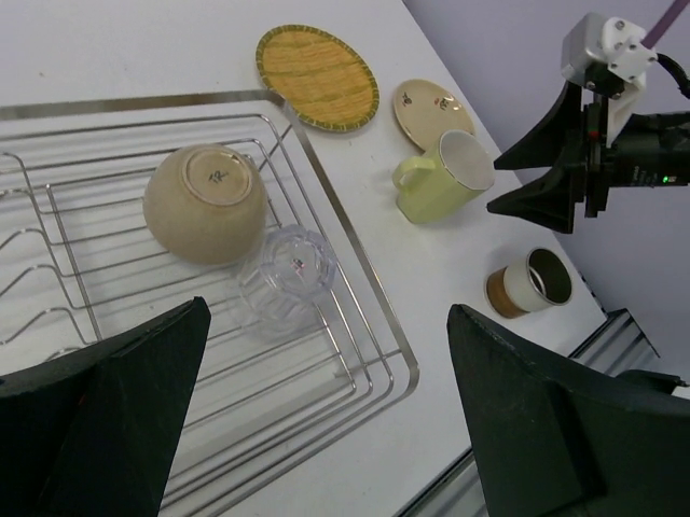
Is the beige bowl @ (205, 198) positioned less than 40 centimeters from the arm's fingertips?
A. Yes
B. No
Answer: A
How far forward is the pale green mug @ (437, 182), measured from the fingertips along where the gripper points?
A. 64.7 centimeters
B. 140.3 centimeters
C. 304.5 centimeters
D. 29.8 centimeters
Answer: D
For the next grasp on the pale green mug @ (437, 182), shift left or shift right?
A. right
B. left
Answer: A
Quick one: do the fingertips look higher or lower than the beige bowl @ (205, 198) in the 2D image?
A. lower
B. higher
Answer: A
